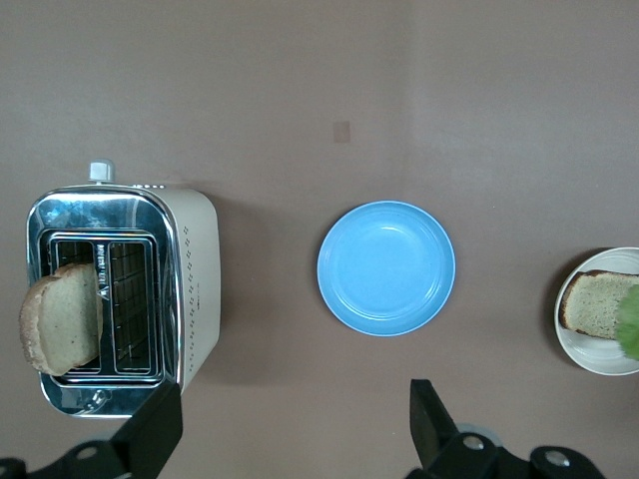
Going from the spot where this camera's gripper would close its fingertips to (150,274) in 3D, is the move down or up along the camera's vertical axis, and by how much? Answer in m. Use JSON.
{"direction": "up", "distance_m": 0.031}

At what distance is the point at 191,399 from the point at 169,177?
0.343 metres

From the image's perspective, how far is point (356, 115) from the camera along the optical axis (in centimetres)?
54.7

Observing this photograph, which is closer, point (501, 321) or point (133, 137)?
point (133, 137)

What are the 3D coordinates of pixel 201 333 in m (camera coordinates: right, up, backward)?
(-0.147, -0.109, -0.467)

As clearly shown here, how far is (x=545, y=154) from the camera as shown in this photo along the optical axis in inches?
21.97

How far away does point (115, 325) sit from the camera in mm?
400

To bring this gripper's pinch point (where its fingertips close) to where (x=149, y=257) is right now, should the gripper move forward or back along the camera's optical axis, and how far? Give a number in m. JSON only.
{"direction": "forward", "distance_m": 0.225}

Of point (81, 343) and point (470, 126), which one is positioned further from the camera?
point (470, 126)

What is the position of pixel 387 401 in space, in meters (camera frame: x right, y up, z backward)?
(0.102, -0.248, -0.606)

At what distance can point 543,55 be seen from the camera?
539 mm

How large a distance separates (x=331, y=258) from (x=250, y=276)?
4.93 inches

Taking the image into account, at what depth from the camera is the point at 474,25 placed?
1.746 feet

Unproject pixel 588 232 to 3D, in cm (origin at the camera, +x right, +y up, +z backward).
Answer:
(39.8, 1.8, -57.4)

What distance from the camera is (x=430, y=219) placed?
0.549 m

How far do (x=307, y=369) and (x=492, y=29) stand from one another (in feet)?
1.843

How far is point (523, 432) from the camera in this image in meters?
0.617

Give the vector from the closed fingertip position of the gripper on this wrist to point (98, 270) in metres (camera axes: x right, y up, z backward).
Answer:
(-0.215, 0.035, -0.222)

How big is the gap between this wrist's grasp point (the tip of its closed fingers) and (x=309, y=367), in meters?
0.451

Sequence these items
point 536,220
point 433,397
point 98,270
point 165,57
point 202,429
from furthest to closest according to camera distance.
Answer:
point 202,429
point 536,220
point 165,57
point 98,270
point 433,397

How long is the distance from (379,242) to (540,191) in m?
0.250

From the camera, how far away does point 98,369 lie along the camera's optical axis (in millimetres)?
405

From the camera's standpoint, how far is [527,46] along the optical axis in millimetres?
537

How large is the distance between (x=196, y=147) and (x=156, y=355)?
0.962 ft

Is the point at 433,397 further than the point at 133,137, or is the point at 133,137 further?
the point at 133,137

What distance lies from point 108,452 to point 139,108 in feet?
1.774

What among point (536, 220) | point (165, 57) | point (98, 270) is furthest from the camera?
point (536, 220)
